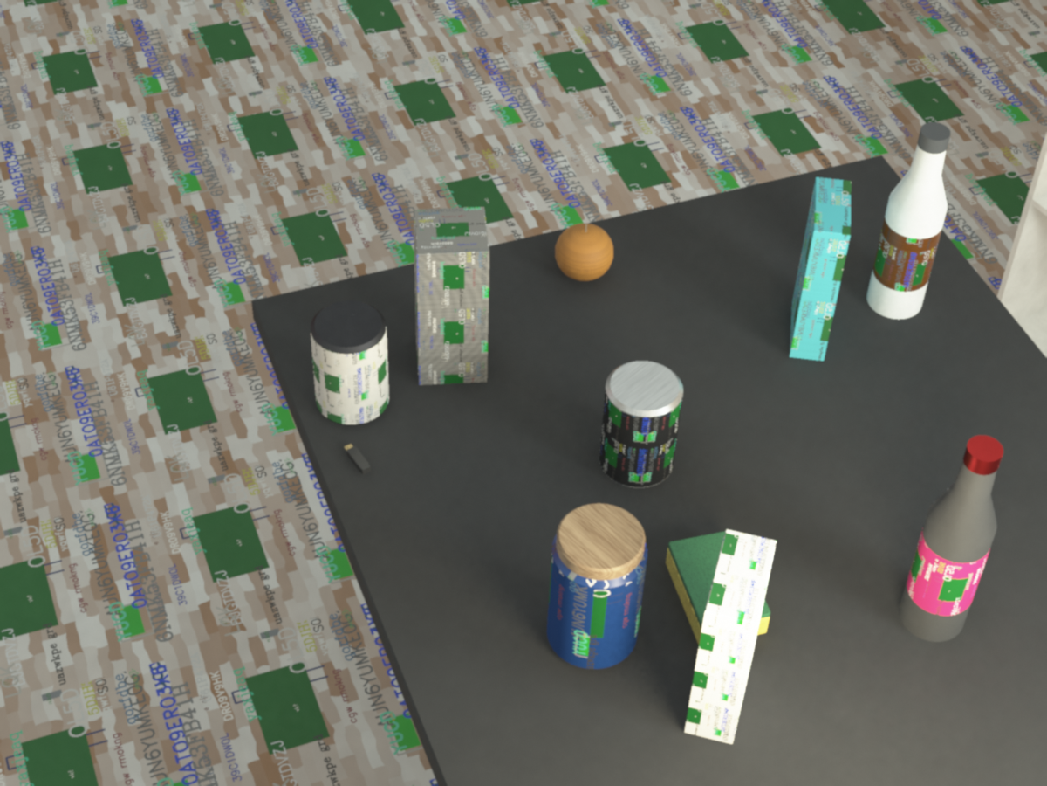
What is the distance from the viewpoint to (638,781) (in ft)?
4.980

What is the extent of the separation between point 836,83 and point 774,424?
1.599m

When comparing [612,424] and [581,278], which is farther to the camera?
[581,278]

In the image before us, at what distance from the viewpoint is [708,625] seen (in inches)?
56.61

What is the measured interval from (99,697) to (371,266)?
2.911ft

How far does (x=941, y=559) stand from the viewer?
61.00 inches

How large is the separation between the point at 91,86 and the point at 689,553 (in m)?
1.926

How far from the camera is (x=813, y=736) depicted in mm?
1554

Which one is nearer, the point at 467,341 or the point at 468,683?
the point at 468,683

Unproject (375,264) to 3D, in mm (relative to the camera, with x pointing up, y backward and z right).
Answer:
(209, -2883, -240)

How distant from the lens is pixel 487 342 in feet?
5.902

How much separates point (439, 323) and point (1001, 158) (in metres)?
1.668

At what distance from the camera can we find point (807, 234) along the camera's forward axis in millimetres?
1832

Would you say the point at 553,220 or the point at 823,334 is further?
the point at 553,220

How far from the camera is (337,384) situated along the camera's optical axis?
1748 millimetres

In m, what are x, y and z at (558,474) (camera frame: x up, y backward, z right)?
(-0.081, -1.756, 0.035)

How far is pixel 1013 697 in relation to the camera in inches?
62.53

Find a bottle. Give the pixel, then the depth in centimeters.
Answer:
(911, 230), 183.5 centimeters
